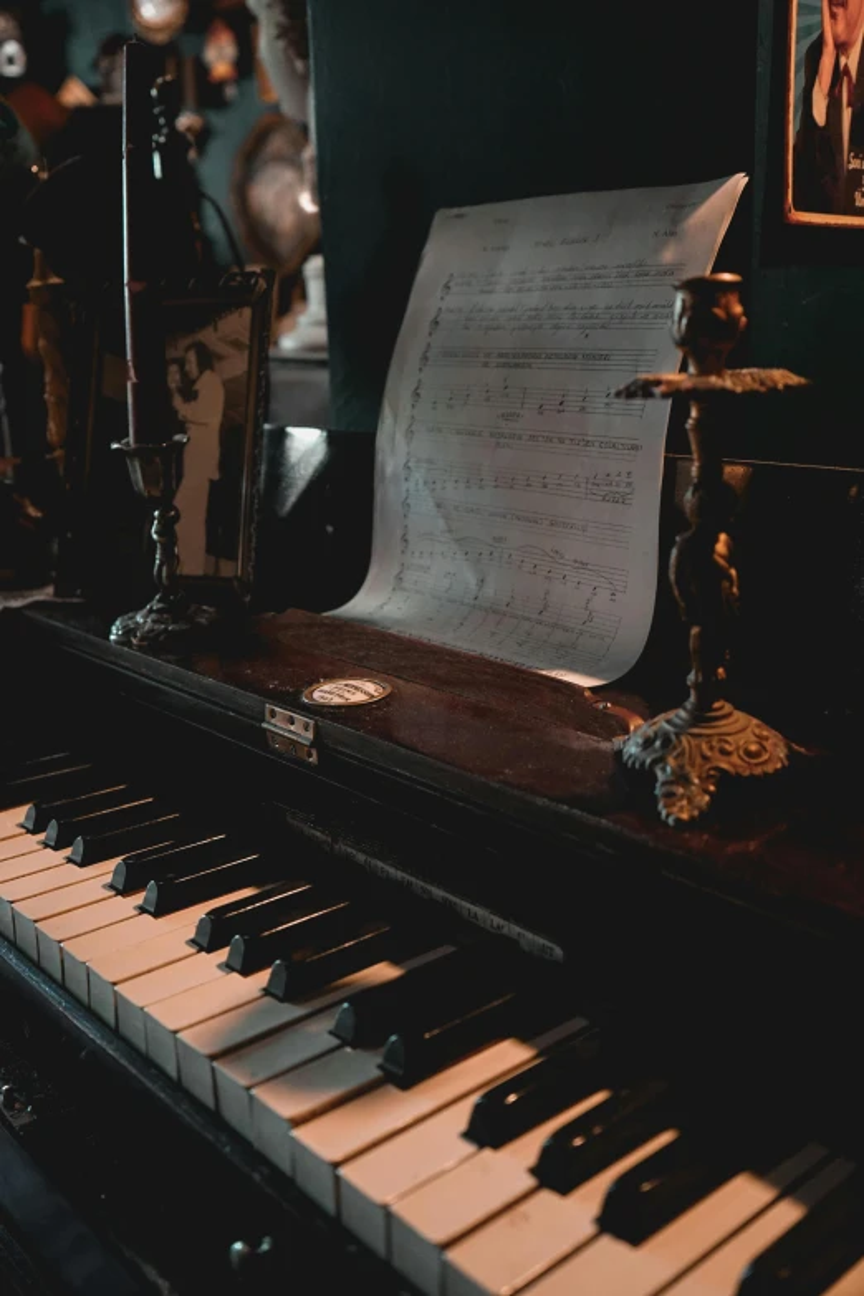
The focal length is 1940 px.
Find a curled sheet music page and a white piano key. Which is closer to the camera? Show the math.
Curled sheet music page: pixel (535, 429), depth ≈ 100.3 cm
White piano key: pixel (401, 1111), depth ≈ 74.8 cm
Comparison: 74.8 < 100.3
Closer to the camera: white piano key
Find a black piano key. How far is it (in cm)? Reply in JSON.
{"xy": [686, 1177], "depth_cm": 69.7}
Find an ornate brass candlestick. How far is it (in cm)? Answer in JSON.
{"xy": [705, 563], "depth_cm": 77.2}
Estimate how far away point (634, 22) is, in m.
1.05
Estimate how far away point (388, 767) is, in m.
0.87
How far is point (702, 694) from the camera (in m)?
0.78
